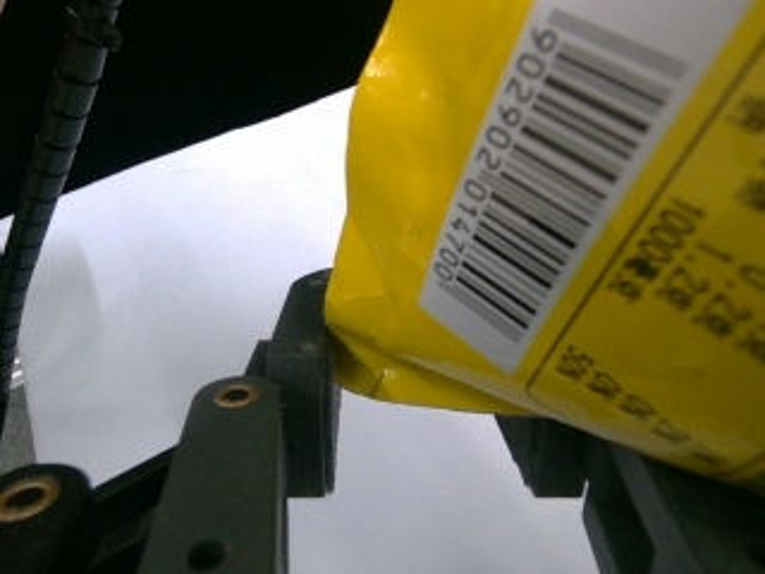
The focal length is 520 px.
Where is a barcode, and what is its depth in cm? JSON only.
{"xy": [589, 89], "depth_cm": 4.7}
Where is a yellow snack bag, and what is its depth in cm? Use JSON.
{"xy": [606, 266], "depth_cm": 5.1}
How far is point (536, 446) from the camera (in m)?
0.085
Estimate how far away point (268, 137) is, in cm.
40.0
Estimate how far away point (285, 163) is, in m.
0.373
